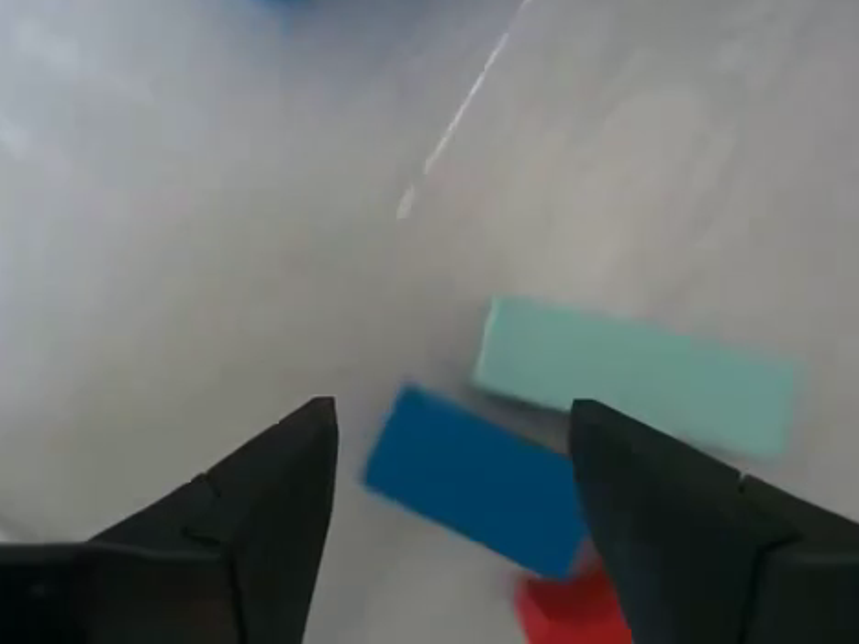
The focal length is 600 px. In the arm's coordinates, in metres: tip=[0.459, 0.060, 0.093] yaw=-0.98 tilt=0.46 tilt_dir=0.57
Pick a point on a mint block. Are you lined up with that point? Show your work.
Mint block: pixel (637, 373)
Where the gripper would land: (433, 408)
Offset right in the picture ≈ 0.063 m
Offset up in the picture ≈ 0.010 m
Picture right, in the arm's axes = (cos(yaw), sin(yaw)) = (cos(-0.98), sin(-0.98)) = (0.557, -0.830)
Picture up, in the arm's axes = (-sin(yaw), cos(yaw)) = (0.830, 0.557)
Move = offset right × picture right + offset up × picture up = 0.063 × (0.557, -0.830) + 0.010 × (0.830, 0.557) = (0.043, -0.047) m
New position = tip + move = (0.459, 0.060) + (0.043, -0.047) = (0.502, 0.013) m
Distance to move = √(0.043² + (-0.047)²) = 0.064 m
Lined up (within 0.02 m)? 0.064 ≥ 0.02, so no
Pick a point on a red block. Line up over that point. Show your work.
Red block: pixel (580, 606)
Where the gripper would land: (433, 408)
Offset right in the picture ≈ 0.044 m
Offset up in the picture ≈ -0.061 m
Picture right, in the arm's axes = (cos(yaw), sin(yaw)) = (cos(-0.98), sin(-0.98)) = (0.557, -0.830)
Picture up, in the arm's axes = (-sin(yaw), cos(yaw)) = (0.830, 0.557)
Move = offset right × picture right + offset up × picture up = 0.044 × (0.557, -0.830) + (-0.061) × (0.830, 0.557) = (-0.026, -0.070) m
New position = tip + move = (0.459, 0.060) + (-0.026, -0.070) = (0.433, -0.010) m
Distance to move = √((-0.026)² + (-0.070)²) = 0.075 m
Lined up already (within 0.02 m)? 0.075 ≥ 0.02, so no
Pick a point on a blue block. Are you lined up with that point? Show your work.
Blue block: pixel (474, 479)
Where the gripper would land: (433, 408)
Offset right in the picture ≈ 0.012 m
Offset up in the picture ≈ -0.023 m
Picture right, in the arm's axes = (cos(yaw), sin(yaw)) = (cos(-0.98), sin(-0.98)) = (0.557, -0.830)
Picture up, in the arm's axes = (-sin(yaw), cos(yaw)) = (0.830, 0.557)
Move = offset right × picture right + offset up × picture up = 0.012 × (0.557, -0.830) + (-0.023) × (0.830, 0.557) = (-0.012, -0.023) m
New position = tip + move = (0.459, 0.060) + (-0.012, -0.023) = (0.447, 0.037) m
Distance to move = √((-0.012)² + (-0.023)²) = 0.026 m
Lined up (within 0.02 m)? 0.026 ≥ 0.02, so no
